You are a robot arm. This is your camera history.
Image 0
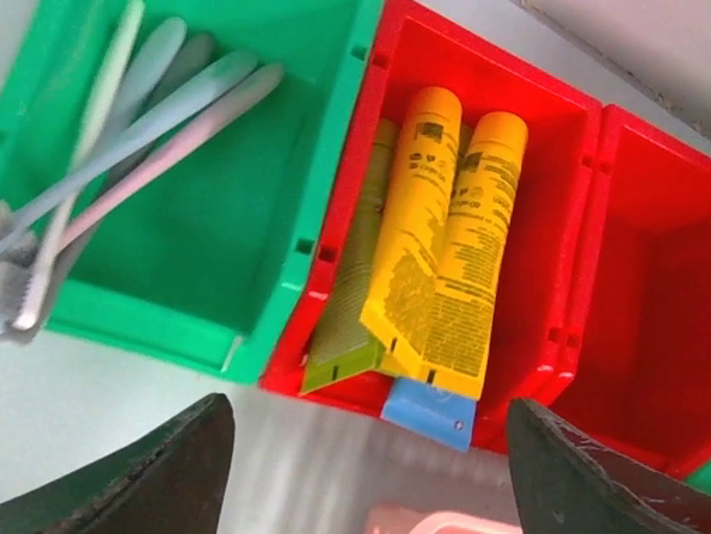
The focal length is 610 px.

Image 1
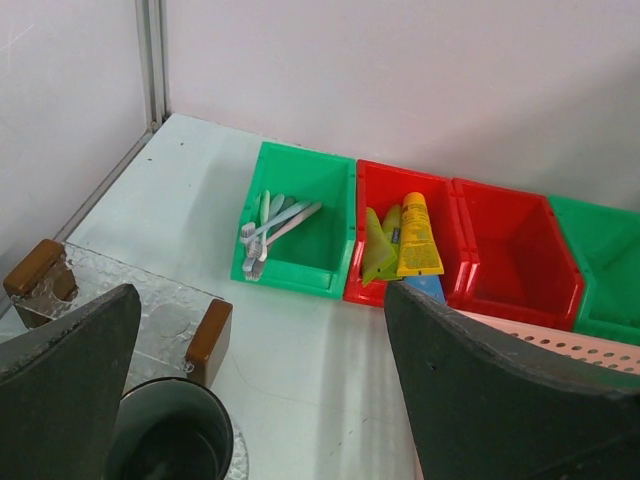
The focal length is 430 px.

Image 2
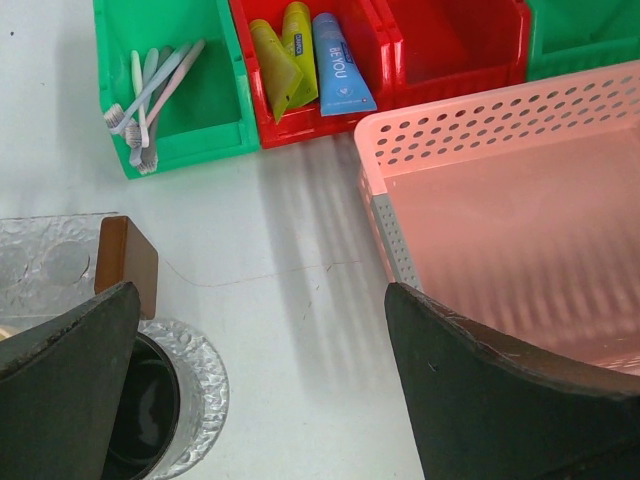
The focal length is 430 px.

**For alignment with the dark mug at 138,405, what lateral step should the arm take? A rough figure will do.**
left: 9 cm

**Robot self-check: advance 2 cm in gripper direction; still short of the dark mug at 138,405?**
yes

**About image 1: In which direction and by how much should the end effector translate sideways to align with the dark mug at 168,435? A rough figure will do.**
left: 8 cm

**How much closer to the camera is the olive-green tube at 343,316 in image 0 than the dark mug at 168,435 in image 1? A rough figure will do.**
10 cm

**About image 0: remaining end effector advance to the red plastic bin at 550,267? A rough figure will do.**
13 cm

